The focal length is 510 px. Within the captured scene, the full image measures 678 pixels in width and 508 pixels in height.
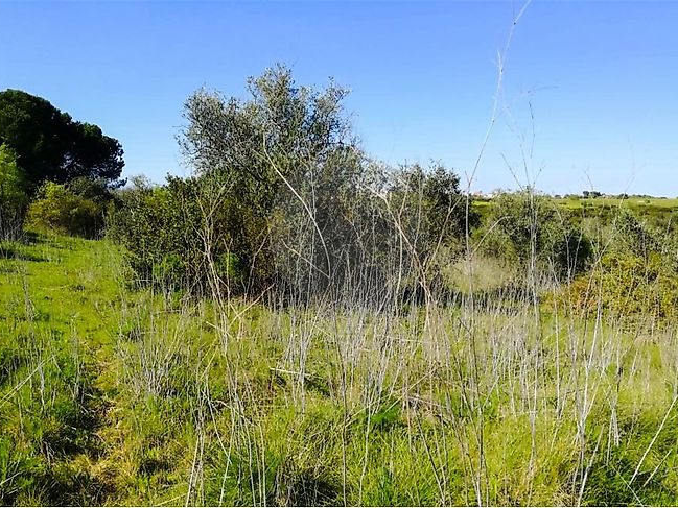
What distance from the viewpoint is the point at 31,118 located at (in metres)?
22.0

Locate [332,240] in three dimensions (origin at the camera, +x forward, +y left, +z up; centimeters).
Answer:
(815, 10, 22)

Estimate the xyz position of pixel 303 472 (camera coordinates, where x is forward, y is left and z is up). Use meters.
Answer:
(2.89, 0.20, -1.23)

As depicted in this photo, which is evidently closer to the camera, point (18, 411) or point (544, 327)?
point (18, 411)

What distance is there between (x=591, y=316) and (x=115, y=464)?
8234 mm

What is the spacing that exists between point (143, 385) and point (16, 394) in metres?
0.85

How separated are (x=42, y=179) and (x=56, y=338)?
20.0 m

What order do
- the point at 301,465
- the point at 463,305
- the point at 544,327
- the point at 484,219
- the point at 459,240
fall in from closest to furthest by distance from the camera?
the point at 301,465 < the point at 463,305 < the point at 544,327 < the point at 459,240 < the point at 484,219

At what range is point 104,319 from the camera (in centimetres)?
669

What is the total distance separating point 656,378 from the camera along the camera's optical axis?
493cm

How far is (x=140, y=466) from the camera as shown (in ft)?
10.7

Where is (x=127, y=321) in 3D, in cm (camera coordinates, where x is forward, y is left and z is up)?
(584, 238, -77)

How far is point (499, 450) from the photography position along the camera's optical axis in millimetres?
3011

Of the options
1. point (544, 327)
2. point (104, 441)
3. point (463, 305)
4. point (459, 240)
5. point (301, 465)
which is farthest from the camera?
point (459, 240)

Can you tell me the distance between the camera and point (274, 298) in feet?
16.7

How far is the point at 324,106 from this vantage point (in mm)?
10585

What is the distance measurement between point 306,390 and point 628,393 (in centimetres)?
262

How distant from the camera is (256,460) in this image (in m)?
2.81

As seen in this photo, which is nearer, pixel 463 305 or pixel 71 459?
pixel 71 459

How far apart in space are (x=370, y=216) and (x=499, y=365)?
10.5 feet

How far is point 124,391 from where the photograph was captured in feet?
13.9

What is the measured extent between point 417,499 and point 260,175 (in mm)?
7485

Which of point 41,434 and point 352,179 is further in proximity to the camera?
point 352,179
